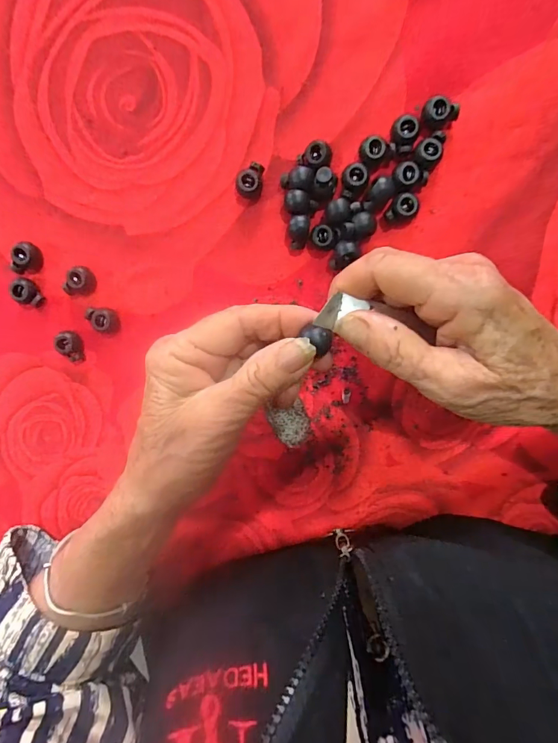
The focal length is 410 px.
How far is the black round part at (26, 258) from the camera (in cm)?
24.7
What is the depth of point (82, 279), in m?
0.243
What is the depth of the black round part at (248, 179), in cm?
23.7
